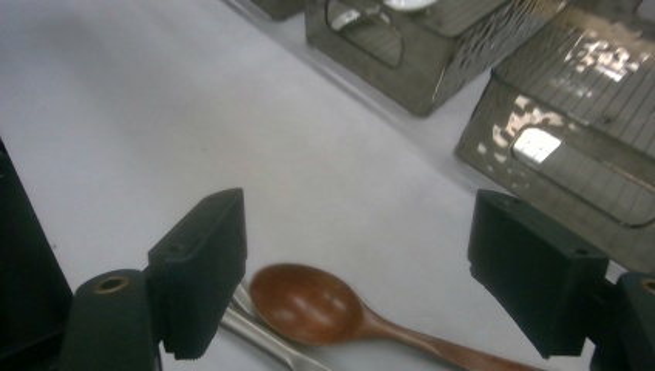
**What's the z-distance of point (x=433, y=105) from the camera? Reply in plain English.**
27.6 centimeters or so.

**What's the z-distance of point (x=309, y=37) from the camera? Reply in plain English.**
32.8 centimeters or so.

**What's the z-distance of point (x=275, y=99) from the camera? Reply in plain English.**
29.4 centimeters or so.

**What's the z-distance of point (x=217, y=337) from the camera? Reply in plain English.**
19.1 centimeters or so.

